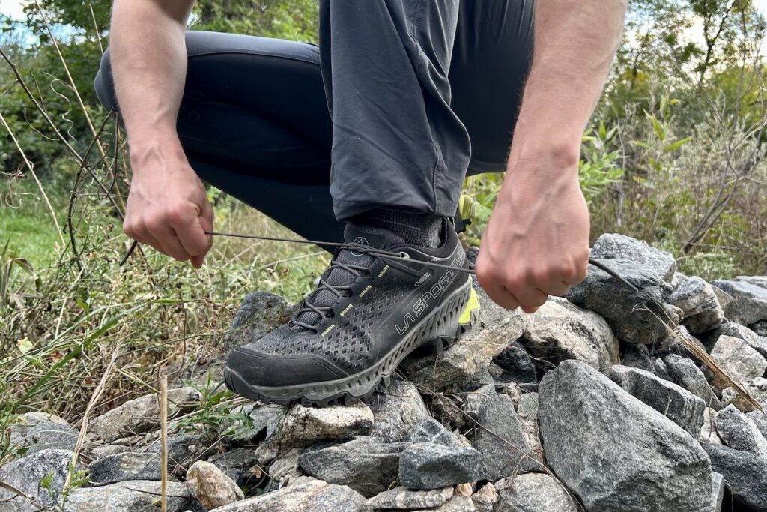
[request] Estimate depth: the black sock. (Unit: centimetres) Round it.
[reply] Around 110 cm
[request] Identify whichever of the rubber outsole and the surface at (x=311, y=83) lies farther from the camera.
[reply] The surface at (x=311, y=83)
[request] How long would a straight line from the black sock seen at (x=403, y=226) to the rubber outsole seen at (x=374, y=375) be? (Unit: centimetres) Round it.
[reply] Around 16 cm
[request] Between the rock seen at (x=469, y=348) and the black hiking shoe seen at (x=357, y=324), what's the distance? (Unit: centimetres) Round it.
[reply] Around 16 cm
[request] From the camera, how far is the rock seen at (x=469, y=348)? (Unit: centimetres) Round it.
[reply] Around 118 cm
